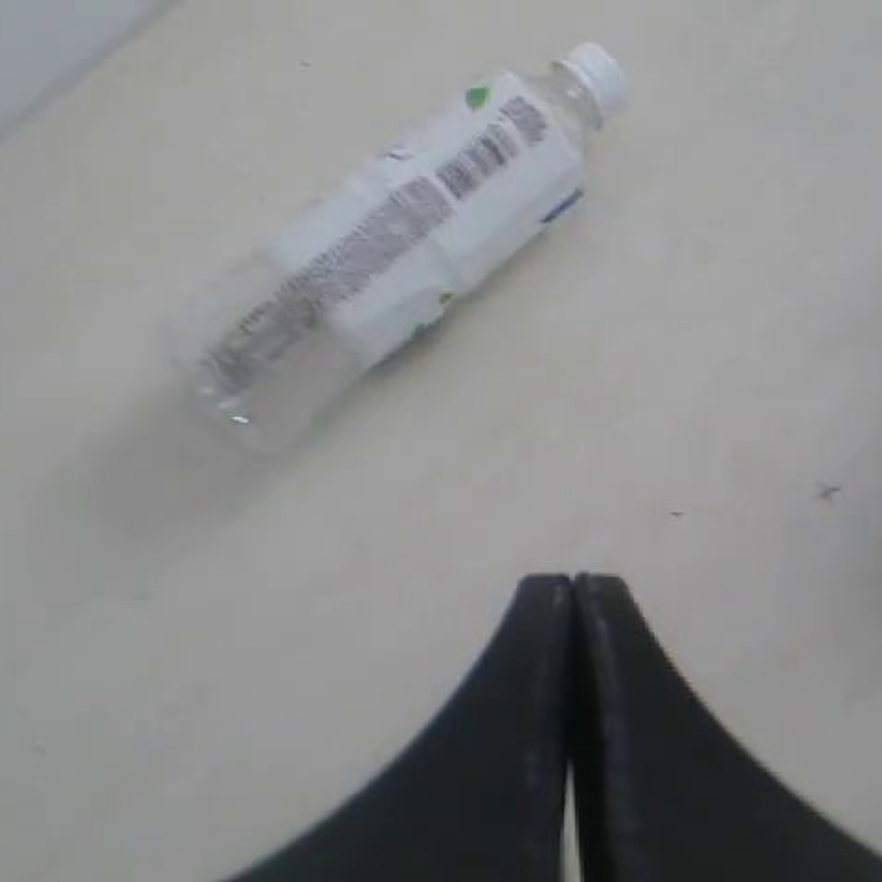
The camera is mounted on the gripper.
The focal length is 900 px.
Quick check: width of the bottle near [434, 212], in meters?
~0.061 meters.
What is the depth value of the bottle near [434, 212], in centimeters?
~33.5 centimeters.
